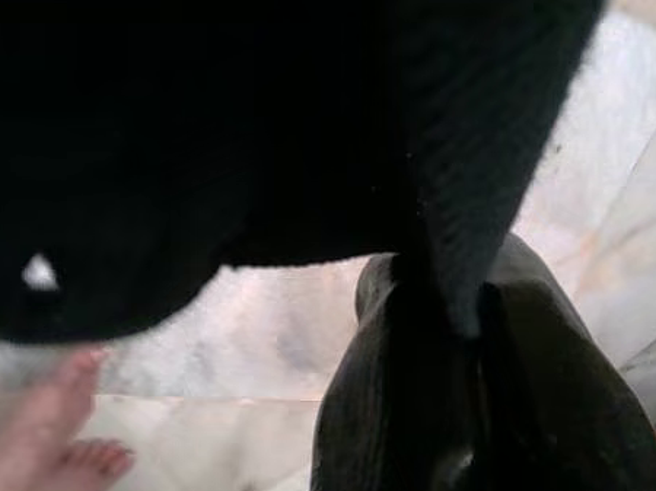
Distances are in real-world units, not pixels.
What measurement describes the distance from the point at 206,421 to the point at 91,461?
0.484ft

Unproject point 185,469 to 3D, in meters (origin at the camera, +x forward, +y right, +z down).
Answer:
(0.808, -0.195, 0.310)

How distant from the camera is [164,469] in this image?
31.39 inches

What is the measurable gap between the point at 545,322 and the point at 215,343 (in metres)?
0.71

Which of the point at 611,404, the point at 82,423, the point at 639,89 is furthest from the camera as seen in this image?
the point at 639,89

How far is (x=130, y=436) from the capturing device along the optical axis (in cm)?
76.3

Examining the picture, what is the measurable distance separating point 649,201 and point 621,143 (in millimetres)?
129

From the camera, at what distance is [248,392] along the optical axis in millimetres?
793

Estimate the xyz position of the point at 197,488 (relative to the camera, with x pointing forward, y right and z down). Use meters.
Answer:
(0.823, -0.183, 0.343)

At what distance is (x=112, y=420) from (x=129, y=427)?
24mm

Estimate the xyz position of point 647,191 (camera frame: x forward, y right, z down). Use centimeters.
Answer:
(95.2, 52.3, -8.8)

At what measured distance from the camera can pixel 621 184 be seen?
3.038 ft

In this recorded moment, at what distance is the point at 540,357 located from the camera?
5.9 cm

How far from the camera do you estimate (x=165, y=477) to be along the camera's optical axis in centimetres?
80.0

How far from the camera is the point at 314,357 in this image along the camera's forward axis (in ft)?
2.66

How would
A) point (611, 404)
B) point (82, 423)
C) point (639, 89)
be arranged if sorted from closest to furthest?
point (611, 404), point (82, 423), point (639, 89)

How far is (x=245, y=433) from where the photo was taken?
0.82 metres

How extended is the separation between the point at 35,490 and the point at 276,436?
0.32 metres

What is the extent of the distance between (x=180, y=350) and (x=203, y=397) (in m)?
0.08

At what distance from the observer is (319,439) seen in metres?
0.06

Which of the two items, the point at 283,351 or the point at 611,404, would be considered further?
the point at 283,351

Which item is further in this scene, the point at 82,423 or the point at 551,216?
the point at 551,216
